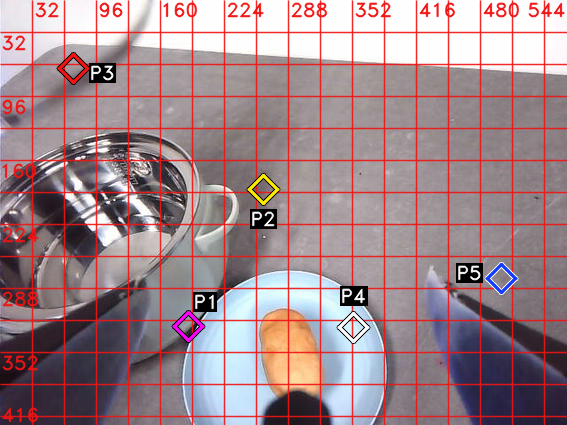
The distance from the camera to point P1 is 42 centimeters.
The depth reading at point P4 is 43 centimeters.
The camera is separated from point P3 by 87 centimeters.
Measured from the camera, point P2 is 58 centimeters away.
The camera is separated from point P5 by 45 centimeters.
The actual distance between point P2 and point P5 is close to 32 centimeters.
